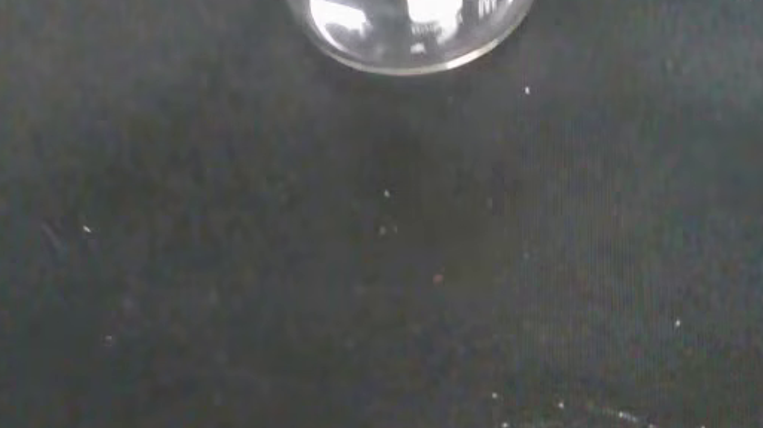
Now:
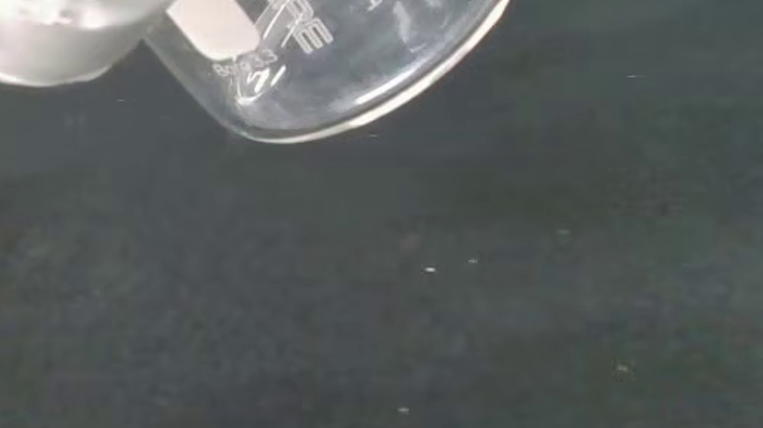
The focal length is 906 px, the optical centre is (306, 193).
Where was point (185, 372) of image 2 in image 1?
out of view
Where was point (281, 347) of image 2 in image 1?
out of view
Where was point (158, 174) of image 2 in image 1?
out of view
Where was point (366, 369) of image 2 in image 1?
out of view
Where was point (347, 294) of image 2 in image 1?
out of view
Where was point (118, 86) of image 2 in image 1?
out of view
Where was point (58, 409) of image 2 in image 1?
out of view
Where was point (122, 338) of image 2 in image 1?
out of view
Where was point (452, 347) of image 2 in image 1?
out of view
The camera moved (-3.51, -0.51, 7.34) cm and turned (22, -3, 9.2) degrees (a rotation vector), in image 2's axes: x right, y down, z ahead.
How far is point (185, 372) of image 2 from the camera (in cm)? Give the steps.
Same point in image 1: out of view, so can't triangulate
Depth by eye ≈ 19.7 cm
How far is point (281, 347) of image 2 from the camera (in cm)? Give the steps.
Same point in image 1: out of view, so can't triangulate
Depth by eye ≈ 19.4 cm
